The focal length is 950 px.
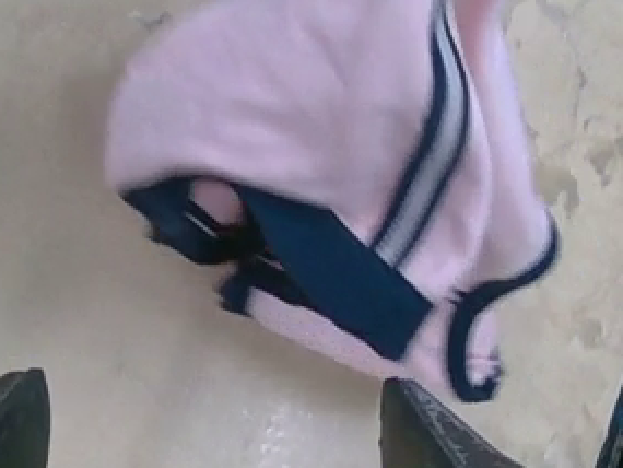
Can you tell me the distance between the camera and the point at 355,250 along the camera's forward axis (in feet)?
0.553

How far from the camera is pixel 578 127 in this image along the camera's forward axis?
0.450 metres

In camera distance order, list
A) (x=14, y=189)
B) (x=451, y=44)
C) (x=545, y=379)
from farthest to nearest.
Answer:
(x=545, y=379) > (x=14, y=189) > (x=451, y=44)

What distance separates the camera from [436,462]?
0.106 m

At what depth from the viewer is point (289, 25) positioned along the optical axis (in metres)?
0.147

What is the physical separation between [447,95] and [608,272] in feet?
1.032

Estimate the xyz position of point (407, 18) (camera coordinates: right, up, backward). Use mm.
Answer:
(14, 32, -140)

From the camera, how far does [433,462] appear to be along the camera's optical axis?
107 mm

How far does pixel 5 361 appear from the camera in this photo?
323mm

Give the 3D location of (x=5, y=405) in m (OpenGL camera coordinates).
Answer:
(-0.041, -0.023, -0.124)

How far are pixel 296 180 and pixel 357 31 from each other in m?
0.030

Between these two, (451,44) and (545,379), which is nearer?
(451,44)

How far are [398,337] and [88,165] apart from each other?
0.667ft

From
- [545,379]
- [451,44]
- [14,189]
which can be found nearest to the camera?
[451,44]

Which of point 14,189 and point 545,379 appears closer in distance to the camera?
point 14,189

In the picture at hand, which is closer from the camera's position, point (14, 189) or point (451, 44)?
point (451, 44)

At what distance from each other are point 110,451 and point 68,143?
114 mm

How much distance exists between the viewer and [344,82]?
5.80 inches

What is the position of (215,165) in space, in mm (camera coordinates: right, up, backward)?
(-17, 12, -163)

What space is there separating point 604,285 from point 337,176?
1.002 feet

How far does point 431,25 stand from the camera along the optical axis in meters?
0.141

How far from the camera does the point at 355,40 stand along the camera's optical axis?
0.143 m
